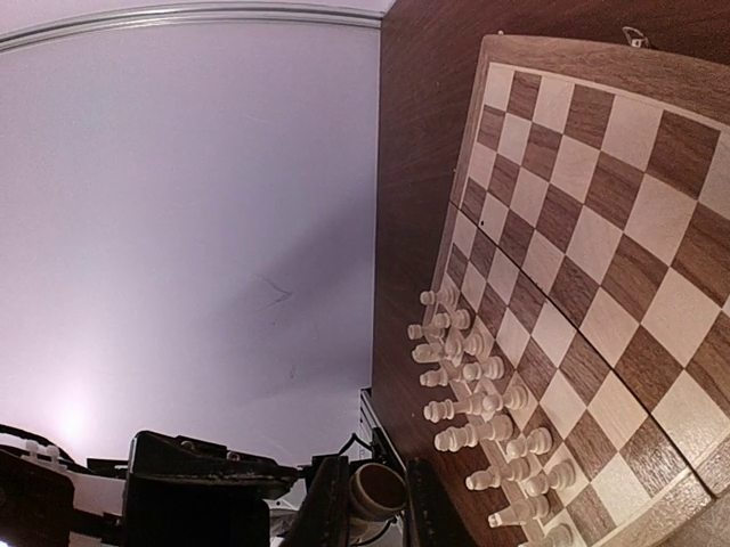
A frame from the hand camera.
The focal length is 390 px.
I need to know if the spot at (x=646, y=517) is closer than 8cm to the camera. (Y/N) N
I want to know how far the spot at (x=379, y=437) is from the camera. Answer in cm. ~62.7cm
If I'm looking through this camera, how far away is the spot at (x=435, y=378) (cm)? ~28.8cm
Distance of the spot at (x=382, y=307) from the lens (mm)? ~615mm
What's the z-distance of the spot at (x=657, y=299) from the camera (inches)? ~5.3in
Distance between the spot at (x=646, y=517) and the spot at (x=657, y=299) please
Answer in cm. ~10.4cm
